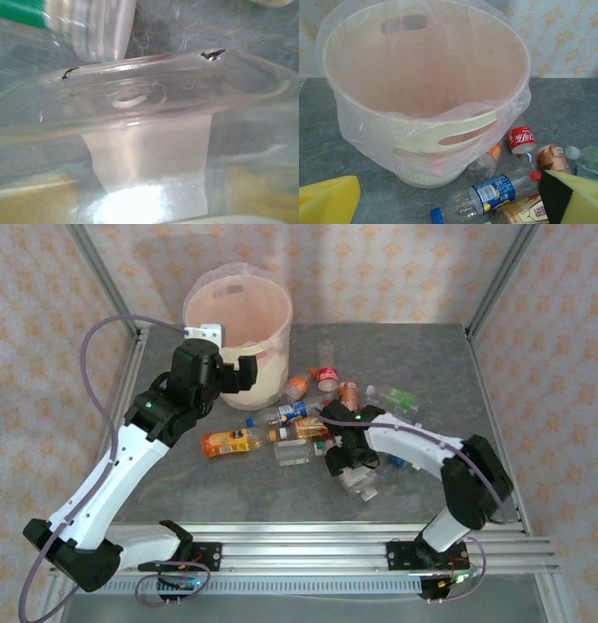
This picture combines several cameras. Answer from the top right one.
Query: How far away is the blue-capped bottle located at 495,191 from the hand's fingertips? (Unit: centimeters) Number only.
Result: 31.4
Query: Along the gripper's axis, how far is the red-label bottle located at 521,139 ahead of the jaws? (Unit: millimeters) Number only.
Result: 306
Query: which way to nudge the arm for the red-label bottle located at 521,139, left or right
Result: right
